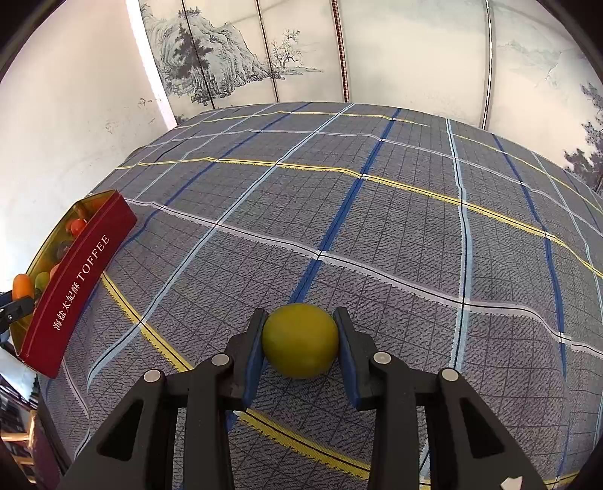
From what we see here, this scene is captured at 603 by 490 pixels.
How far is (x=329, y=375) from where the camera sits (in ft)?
0.352

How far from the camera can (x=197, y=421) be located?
49 mm

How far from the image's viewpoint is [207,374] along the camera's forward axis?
7.0 centimetres

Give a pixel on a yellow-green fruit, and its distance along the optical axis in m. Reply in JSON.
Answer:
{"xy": [300, 340], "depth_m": 0.094}

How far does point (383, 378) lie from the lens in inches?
2.81

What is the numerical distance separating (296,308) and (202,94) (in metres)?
1.613

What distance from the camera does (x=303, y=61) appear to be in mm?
700

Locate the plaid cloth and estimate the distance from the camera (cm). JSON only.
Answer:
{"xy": [377, 234], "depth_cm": 16.5}

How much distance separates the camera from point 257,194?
22.3cm

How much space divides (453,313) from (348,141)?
0.817 feet

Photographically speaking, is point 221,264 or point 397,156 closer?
point 221,264

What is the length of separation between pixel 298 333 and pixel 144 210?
27.2 cm

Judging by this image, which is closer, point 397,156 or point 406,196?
point 406,196

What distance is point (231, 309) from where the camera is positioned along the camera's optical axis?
0.141 m

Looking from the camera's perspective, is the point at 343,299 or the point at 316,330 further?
the point at 343,299

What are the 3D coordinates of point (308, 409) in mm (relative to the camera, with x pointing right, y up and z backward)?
(4, -76, -97)

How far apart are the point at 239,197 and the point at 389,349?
0.192m

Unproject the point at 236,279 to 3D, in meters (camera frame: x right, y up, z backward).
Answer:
(-0.044, -0.017, -0.156)

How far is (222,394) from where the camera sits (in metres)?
0.065
